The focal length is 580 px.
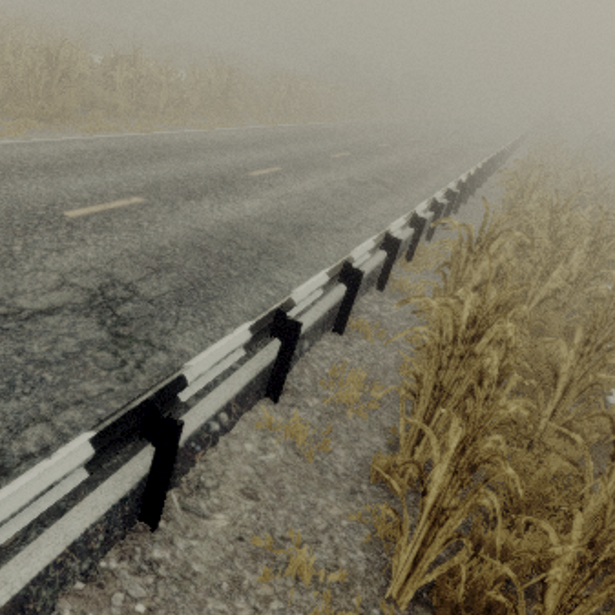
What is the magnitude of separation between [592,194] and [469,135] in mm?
23478

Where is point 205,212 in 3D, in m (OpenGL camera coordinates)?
(-1.75, 1.62, -9.59)

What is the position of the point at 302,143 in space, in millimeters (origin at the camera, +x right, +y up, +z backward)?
(-245, 5498, -19128)

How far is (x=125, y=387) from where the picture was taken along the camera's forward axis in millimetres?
4904

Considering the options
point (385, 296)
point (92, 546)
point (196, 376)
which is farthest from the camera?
point (385, 296)

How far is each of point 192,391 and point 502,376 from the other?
2376 mm

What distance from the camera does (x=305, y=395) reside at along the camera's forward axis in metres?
6.02

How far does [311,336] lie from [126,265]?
94.1 inches

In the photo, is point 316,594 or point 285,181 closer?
point 316,594

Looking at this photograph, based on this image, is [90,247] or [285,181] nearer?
[90,247]

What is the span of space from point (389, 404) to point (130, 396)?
2817 millimetres

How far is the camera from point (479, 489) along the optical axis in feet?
11.7

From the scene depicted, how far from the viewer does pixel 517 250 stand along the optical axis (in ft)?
33.9

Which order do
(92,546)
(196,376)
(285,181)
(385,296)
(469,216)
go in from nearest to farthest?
(92,546) < (196,376) < (385,296) < (285,181) < (469,216)

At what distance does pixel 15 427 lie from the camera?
408cm

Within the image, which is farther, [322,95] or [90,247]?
[322,95]

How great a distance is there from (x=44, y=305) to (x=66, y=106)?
10630mm

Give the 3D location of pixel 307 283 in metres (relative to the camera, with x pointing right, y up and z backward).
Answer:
(-0.03, 0.26, -6.08)

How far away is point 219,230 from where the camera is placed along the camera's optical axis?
354 inches

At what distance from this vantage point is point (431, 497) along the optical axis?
3719 mm

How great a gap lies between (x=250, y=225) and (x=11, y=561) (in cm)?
708
